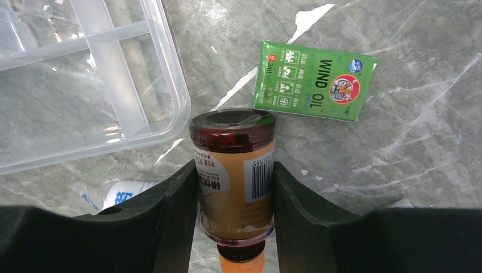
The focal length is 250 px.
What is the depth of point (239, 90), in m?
0.15
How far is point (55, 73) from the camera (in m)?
0.15
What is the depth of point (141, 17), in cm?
13.5
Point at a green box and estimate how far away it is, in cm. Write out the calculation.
Location: (314, 81)
Edges: (258, 74), (367, 90)
Size in the image = √((367 - 258)² + (90 - 74)²) = 110 px
True size ≈ 5.6 cm
Distance from the camera = focal length × true size / size in the image = 250 × 5.6 / 110 = 12.7 cm
